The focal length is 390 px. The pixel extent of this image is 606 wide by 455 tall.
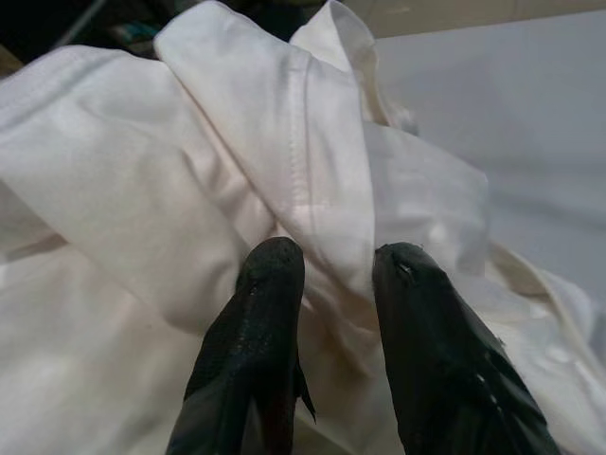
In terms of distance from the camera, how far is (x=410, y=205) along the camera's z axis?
126mm

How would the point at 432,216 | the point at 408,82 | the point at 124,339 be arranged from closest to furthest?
1. the point at 124,339
2. the point at 432,216
3. the point at 408,82

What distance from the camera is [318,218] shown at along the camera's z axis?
0.10 m

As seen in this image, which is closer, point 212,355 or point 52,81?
point 212,355

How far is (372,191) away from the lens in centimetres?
11.1

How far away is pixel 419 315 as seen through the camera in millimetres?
70

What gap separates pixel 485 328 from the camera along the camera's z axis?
68 mm

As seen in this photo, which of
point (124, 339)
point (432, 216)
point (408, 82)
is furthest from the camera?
point (408, 82)

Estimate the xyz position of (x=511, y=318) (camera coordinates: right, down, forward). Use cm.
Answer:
(8.2, 3.6, 15.0)

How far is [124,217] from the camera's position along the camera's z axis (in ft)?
0.29

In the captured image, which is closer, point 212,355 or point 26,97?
point 212,355

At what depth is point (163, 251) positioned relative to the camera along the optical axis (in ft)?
0.29

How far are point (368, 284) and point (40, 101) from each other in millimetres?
96

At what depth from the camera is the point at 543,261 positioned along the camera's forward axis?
0.18m

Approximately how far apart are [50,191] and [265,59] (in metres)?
0.07

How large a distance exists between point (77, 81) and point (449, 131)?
204 mm

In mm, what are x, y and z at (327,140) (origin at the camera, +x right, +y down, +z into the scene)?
(7, -25, 111)

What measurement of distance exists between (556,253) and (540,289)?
2.8cm

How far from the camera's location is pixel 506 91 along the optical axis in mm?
238

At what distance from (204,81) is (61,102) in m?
0.04

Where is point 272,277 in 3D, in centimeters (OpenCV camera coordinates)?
(-0.6, 1.0, 7.8)
